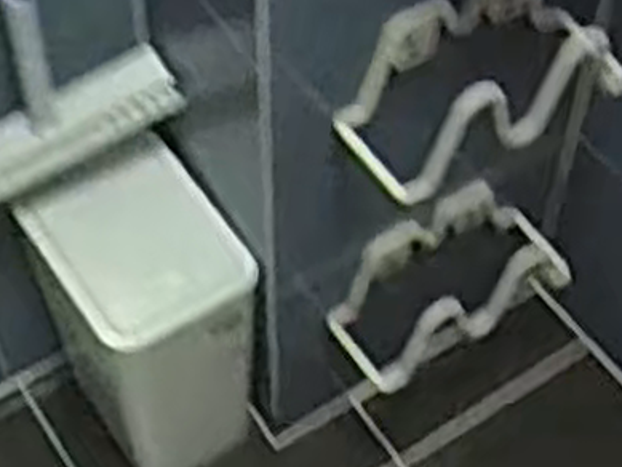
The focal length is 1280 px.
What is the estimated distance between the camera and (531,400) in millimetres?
1552

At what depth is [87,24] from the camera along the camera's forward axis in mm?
1124

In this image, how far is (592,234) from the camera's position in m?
1.387

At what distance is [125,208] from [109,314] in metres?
0.103

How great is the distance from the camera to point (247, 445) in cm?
145.1

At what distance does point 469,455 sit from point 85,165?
67.8 centimetres

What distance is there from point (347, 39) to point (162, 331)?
0.307m

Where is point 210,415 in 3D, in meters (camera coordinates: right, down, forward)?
(-0.103, 0.188, 1.341)

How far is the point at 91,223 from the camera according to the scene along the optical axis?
3.874 ft

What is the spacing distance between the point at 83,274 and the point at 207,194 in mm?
134

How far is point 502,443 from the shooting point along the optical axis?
1.578 m

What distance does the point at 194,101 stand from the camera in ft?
3.803

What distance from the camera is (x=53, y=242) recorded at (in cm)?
116.6

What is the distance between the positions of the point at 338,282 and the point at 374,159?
0.276 m

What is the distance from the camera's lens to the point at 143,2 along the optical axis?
44.13 inches

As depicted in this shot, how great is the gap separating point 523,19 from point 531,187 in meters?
0.326

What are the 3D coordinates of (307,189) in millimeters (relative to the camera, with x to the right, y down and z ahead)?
(-2, -40, 1167)

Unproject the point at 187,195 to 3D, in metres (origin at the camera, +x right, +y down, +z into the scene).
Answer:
(-0.113, -0.035, 1.194)
